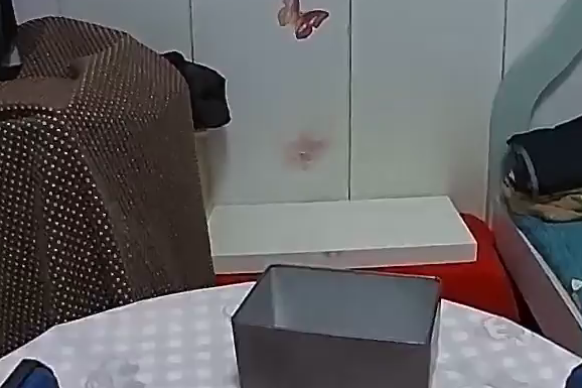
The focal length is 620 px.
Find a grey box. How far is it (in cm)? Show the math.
Pixel: (349, 342)
Edges: (233, 329), (435, 349)
Apparent size = √((435 - 233)² + (349 - 329)²) = 203 px
True size ≈ 14.2 cm
Depth = focal length × true size / apparent size = 620 × 14.2 / 203 = 43.4 cm
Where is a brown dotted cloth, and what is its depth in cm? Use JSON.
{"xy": [19, 205], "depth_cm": 83.9}
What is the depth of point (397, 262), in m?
1.38
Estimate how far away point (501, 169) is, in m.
1.58
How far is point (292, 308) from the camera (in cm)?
52.5
